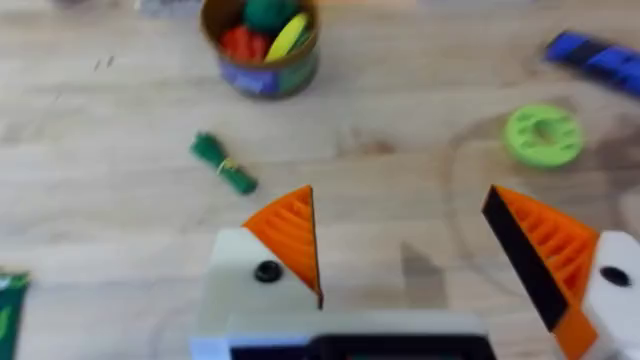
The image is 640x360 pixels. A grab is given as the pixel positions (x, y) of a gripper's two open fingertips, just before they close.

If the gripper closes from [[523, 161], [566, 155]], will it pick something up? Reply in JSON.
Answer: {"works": false, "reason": "too_narrow"}

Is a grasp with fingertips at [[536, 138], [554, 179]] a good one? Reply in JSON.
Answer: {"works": true}

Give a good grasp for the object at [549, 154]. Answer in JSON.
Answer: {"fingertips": [[536, 135], [552, 183]]}

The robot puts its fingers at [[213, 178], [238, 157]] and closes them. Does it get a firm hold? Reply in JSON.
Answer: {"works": true}

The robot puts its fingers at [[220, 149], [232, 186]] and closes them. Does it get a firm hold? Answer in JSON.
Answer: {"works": false, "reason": "too_narrow"}

